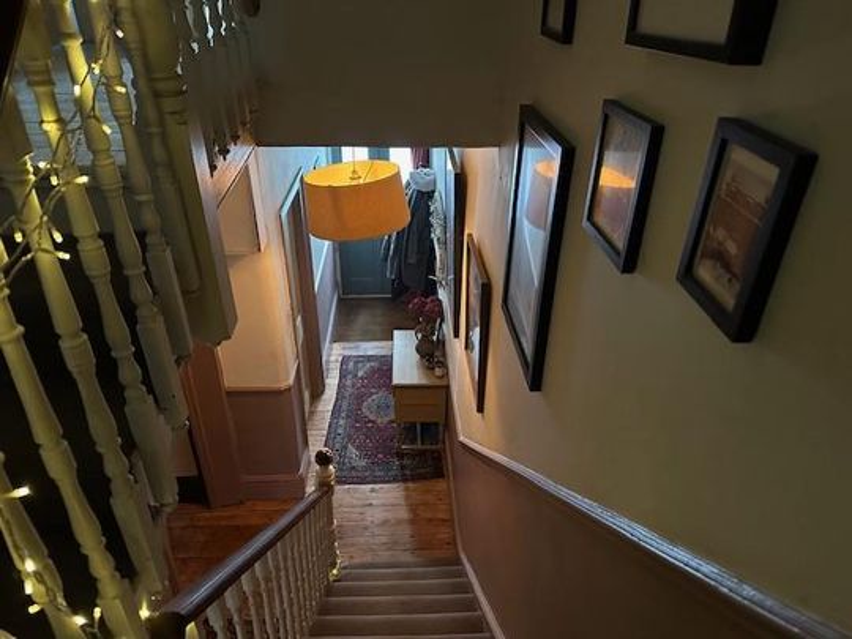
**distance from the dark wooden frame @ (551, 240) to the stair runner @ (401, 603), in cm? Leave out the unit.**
190.3

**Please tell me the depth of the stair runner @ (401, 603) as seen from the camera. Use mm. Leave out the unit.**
3955

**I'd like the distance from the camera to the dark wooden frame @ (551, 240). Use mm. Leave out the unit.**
2813

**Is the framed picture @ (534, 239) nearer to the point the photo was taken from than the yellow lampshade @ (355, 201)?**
yes

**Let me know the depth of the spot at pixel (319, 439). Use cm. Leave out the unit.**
582.6

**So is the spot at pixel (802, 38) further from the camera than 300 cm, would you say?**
no

